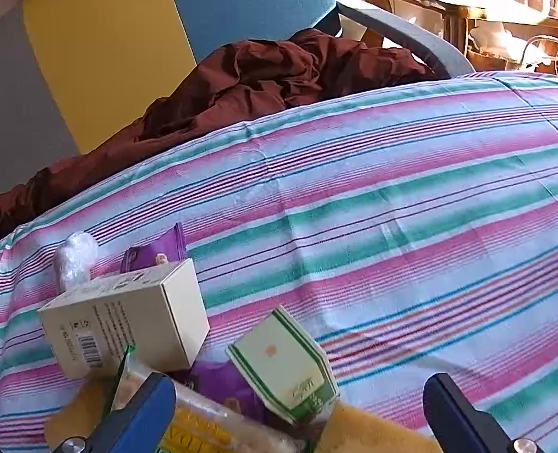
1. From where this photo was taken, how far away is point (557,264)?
18.4 cm
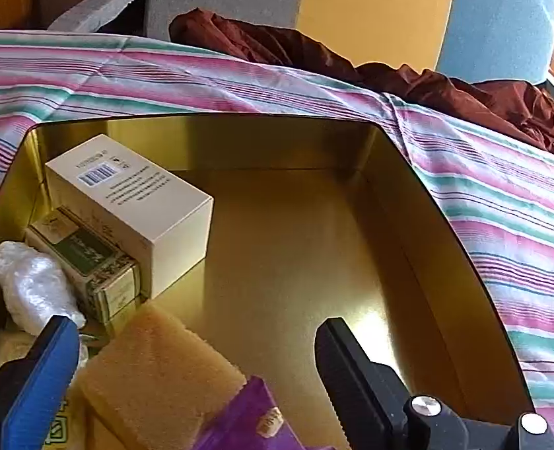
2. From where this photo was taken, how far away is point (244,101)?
40.4 cm
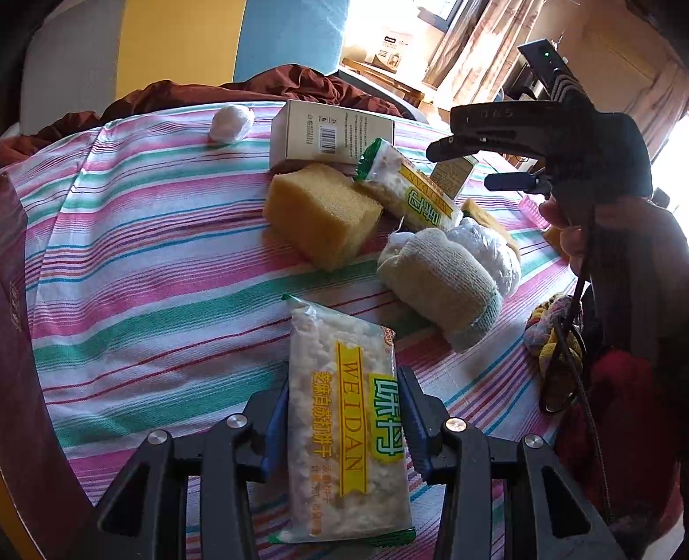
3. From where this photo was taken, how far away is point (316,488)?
7.0 cm
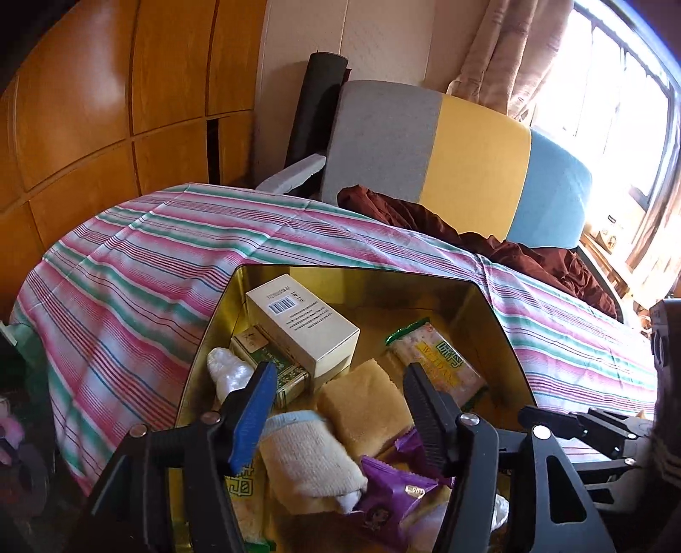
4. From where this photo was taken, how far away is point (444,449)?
6.5 cm
